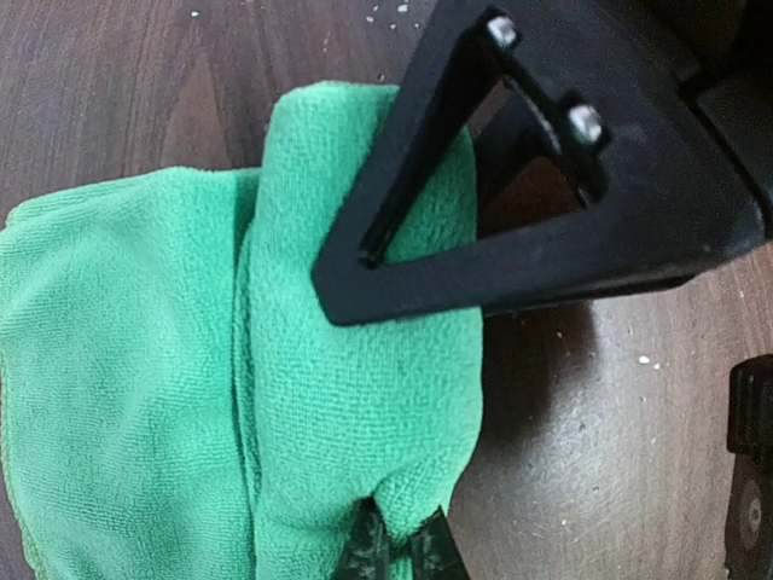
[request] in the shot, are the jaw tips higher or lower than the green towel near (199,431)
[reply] Lower
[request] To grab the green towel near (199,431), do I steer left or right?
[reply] Left
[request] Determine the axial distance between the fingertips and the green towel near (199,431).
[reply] 1.7cm
